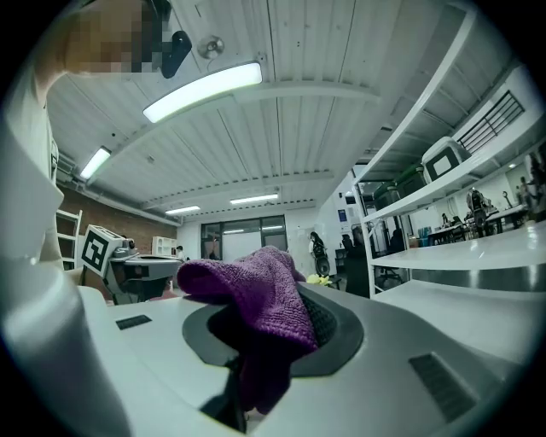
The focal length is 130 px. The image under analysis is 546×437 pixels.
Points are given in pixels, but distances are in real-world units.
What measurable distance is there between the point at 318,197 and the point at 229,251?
151.51 inches

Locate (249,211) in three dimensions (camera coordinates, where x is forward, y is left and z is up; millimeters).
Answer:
(4947, 929, 278)

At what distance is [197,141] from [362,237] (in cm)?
547.7

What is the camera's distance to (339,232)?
14.316 feet

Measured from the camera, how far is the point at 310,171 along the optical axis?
2.868 m

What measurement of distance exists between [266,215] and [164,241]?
4013mm

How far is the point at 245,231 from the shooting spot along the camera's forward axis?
4965 millimetres

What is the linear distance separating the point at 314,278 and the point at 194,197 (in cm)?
337.3

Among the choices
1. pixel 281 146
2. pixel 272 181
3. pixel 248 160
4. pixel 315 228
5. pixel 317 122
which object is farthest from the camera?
pixel 315 228

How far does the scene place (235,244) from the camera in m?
4.856

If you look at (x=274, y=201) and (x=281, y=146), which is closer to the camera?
(x=281, y=146)

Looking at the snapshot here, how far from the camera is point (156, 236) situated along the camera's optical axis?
3.592 meters

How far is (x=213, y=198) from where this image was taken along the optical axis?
12.299ft

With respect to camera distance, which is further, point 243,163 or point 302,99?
point 243,163

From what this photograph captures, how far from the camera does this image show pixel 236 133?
1696 millimetres

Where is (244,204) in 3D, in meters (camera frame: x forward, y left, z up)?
(4.579, 1.049, 0.506)

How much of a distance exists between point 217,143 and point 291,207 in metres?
3.367

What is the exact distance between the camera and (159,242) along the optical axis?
3.701 metres

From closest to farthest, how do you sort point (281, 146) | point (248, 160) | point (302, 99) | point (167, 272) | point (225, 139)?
point (167, 272), point (302, 99), point (225, 139), point (281, 146), point (248, 160)

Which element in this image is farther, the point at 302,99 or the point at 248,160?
the point at 248,160

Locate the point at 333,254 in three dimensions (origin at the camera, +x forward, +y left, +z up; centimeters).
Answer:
(394.8, -195.7, -119.4)

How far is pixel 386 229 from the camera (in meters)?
4.482

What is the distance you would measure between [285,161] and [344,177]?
4.707 feet
